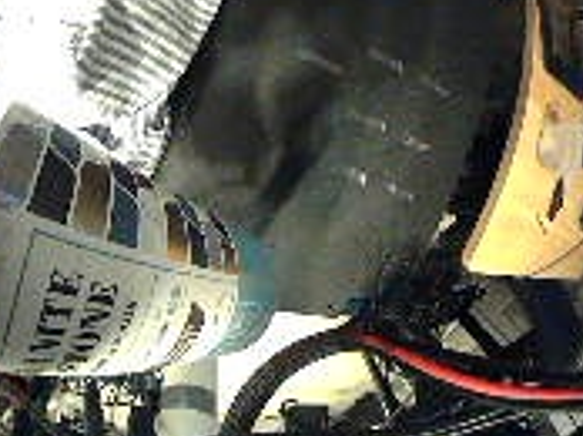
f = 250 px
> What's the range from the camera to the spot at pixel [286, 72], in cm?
23.1
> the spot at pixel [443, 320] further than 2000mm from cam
No
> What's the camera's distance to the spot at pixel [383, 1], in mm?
216
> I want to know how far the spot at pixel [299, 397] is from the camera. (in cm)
170.0
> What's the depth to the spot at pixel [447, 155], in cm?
30.6
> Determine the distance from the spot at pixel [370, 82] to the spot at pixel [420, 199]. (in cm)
16.6
